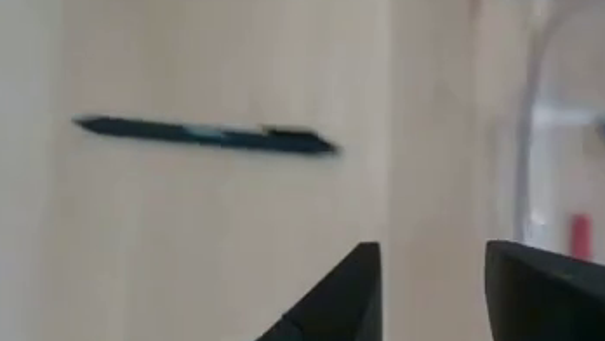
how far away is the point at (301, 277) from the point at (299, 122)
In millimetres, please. Roughly 87 millimetres in a straight line.
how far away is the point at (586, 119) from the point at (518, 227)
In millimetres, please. Roughly 75 millimetres in a straight line.
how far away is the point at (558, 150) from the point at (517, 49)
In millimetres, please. Roughly 64 millimetres in a straight line.
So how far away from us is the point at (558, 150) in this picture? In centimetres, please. 30.6 centimetres or so.
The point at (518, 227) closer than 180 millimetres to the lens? No
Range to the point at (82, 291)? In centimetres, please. That's 32.6 centimetres.
